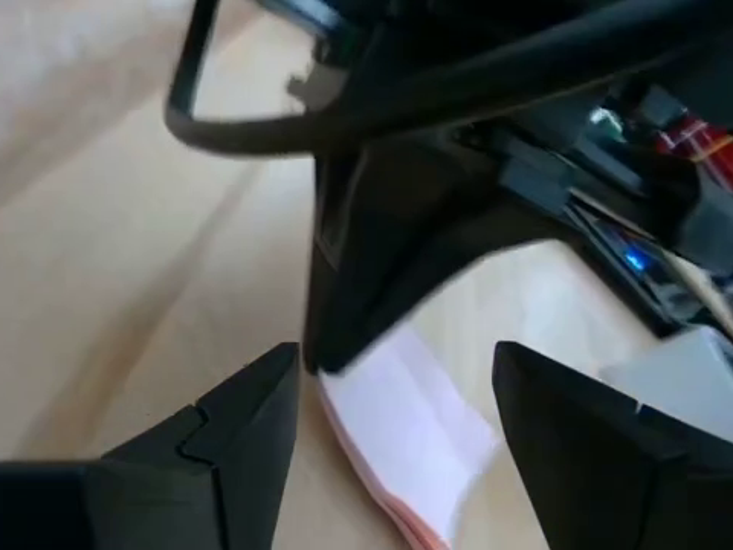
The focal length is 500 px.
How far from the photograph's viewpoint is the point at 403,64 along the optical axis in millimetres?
102

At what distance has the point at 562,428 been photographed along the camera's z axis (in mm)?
78

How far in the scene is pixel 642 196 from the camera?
12.4cm

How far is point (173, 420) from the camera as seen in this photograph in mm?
68

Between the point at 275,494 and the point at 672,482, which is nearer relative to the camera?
the point at 672,482

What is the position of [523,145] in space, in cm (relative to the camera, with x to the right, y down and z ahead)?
(3.4, -2.8, 11.0)

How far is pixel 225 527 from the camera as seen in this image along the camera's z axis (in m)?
0.061

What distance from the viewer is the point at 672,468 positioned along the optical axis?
58mm

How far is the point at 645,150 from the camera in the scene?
12.4cm

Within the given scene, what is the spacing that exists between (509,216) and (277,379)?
0.225 feet

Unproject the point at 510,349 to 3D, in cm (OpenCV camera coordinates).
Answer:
(2.9, 1.5, 10.1)

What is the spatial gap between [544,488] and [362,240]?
6.7cm

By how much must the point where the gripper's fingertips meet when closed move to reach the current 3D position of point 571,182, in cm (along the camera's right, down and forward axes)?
(4.2, -4.1, 0.9)

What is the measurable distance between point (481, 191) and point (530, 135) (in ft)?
0.053

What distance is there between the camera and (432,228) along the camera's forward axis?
122 millimetres

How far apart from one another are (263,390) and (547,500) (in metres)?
0.051

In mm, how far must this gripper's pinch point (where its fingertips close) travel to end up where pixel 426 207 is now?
37

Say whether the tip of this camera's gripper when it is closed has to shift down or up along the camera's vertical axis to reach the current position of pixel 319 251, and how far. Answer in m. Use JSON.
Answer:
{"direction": "up", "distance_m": 0.025}

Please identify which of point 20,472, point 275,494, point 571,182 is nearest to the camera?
point 20,472

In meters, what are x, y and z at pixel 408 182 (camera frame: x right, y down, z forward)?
(0.009, -0.021, 0.114)

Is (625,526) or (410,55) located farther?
(410,55)

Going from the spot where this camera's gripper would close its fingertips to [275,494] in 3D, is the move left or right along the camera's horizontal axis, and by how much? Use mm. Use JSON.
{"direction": "left", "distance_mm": 22}

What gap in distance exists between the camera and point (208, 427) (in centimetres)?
6.5

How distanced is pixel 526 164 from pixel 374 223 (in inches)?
1.45

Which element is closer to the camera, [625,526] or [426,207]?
[625,526]

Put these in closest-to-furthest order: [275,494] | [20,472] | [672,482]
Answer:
[20,472], [672,482], [275,494]
